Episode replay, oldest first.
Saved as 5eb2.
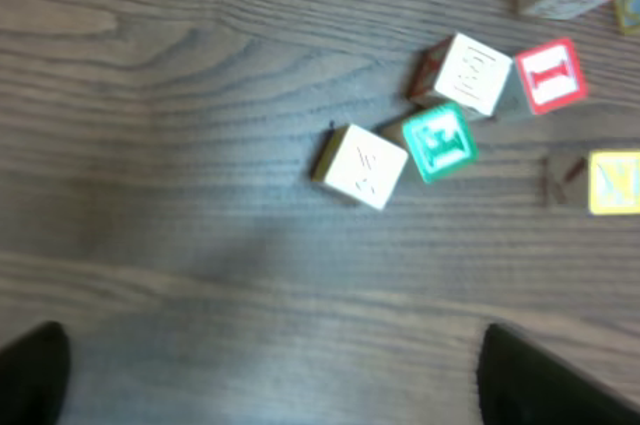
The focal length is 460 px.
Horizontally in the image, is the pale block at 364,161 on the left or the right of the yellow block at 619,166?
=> Left.
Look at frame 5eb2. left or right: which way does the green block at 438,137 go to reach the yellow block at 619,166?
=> Right.
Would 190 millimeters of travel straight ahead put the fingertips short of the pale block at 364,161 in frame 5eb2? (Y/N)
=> N.
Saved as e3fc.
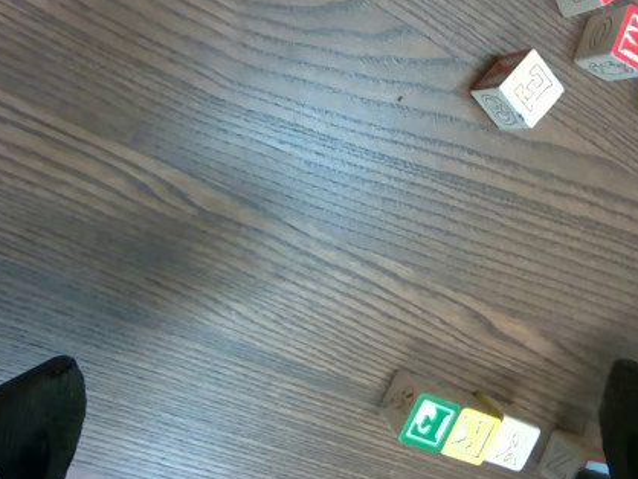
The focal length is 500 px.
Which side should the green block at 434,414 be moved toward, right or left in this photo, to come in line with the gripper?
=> Left.
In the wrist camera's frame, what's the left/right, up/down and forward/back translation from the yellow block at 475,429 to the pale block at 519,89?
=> 16 millimeters right, then 188 millimeters up, then 23 millimeters back.
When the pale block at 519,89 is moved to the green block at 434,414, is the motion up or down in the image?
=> Down.
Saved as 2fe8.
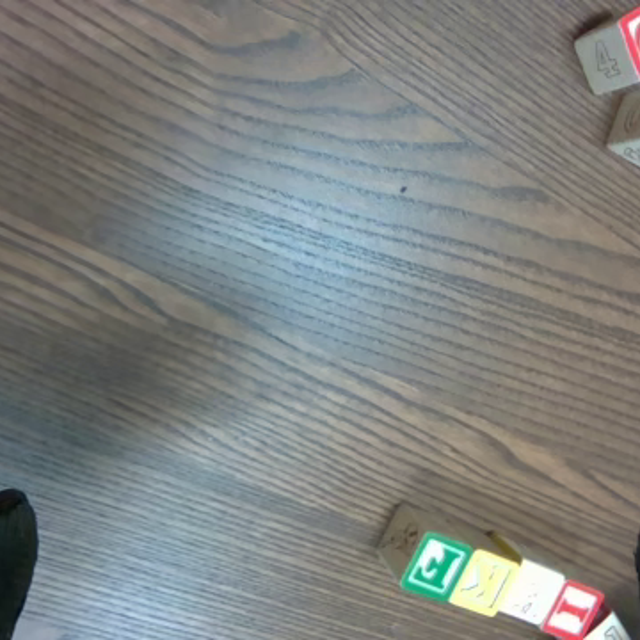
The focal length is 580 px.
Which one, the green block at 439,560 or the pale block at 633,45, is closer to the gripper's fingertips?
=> The green block.
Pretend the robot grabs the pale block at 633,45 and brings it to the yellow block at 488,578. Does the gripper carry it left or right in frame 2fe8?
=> Left.
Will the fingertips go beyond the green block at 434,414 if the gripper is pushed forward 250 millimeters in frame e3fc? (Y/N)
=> Y.
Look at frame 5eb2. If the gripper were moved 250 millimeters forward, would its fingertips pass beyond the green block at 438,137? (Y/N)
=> Y.
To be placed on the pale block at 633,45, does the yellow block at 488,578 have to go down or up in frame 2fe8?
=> Up.
